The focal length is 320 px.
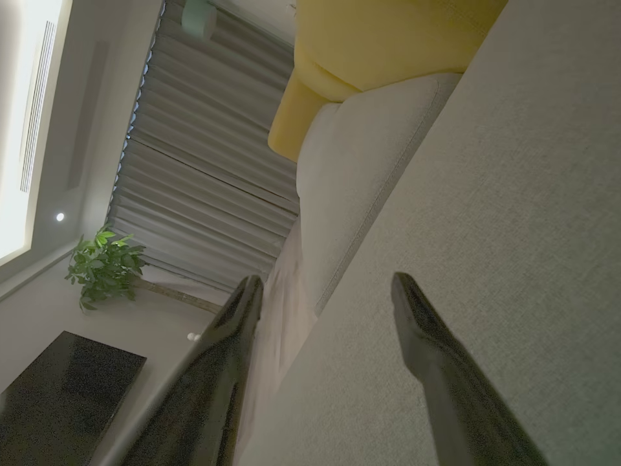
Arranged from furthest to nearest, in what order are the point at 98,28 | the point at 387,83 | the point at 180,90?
the point at 180,90 > the point at 98,28 > the point at 387,83

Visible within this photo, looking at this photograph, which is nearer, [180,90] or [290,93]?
[290,93]

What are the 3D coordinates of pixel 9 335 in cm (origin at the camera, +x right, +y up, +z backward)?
(-244.7, -82.9, -253.2)

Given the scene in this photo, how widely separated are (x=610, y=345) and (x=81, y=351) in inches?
130.64

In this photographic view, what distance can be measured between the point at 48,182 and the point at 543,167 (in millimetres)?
4018

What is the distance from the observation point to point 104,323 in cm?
301.6

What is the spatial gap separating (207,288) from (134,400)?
187.5 cm

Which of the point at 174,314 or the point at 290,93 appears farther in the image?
the point at 174,314

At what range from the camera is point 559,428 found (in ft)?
0.421

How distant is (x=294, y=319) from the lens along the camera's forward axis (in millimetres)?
2123

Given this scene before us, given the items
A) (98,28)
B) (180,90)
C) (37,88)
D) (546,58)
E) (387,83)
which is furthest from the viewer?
(180,90)

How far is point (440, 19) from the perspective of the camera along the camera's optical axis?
0.497m

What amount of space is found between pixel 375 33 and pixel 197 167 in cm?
344.4

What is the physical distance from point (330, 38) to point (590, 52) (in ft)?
2.794

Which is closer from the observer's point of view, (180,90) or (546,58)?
(546,58)

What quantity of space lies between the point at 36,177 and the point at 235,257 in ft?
6.856

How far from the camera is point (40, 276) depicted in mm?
3209

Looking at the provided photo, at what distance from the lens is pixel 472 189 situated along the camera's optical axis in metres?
0.251

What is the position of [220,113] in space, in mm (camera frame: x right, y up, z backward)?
(-970, 1290, -3612)

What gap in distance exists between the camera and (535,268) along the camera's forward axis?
17.1 cm

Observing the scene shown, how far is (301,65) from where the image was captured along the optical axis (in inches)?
68.49

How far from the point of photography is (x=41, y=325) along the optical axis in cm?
273.9

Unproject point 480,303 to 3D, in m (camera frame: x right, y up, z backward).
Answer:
(0.108, -0.045, -0.194)
